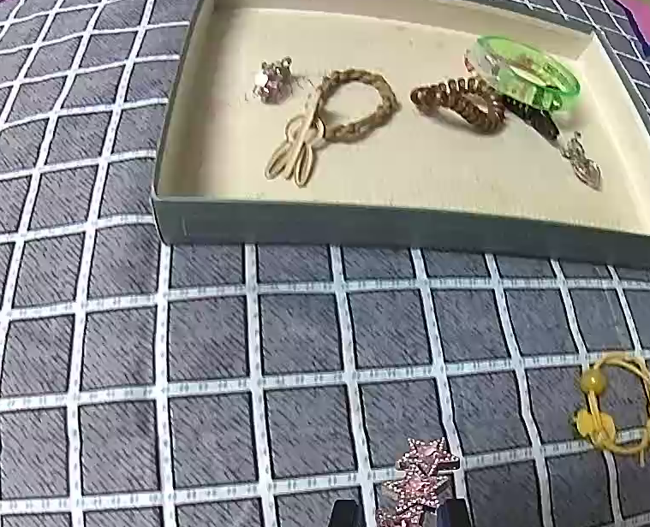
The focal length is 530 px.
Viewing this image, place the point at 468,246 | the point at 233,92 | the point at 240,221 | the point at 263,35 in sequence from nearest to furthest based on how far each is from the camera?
the point at 240,221, the point at 468,246, the point at 233,92, the point at 263,35

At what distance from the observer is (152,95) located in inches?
11.38

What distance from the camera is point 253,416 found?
0.201 meters

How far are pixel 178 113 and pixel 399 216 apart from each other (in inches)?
4.85

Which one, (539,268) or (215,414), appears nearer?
(215,414)

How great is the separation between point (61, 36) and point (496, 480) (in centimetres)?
38.5

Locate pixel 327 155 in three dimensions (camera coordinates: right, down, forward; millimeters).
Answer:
(0, -57, 275)

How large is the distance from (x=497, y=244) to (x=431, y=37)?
0.613 feet

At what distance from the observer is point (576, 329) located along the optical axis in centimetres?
24.3

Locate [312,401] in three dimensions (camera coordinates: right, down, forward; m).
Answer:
(-0.006, 0.055, 0.207)

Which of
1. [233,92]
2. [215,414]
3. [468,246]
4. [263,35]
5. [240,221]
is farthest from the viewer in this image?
[263,35]

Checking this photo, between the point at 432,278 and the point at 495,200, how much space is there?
2.58 inches

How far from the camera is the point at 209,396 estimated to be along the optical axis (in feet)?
0.667

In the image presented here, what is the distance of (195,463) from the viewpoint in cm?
18.9

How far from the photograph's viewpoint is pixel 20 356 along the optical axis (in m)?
0.202

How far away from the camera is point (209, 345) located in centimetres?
21.4

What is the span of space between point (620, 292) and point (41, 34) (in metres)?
0.417

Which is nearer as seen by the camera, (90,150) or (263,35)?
(90,150)

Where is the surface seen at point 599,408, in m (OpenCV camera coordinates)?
(0.130, 0.066, 0.221)

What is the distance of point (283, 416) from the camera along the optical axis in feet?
0.665

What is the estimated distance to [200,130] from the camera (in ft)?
0.896

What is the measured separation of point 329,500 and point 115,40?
31.4 centimetres

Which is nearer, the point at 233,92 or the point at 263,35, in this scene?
the point at 233,92
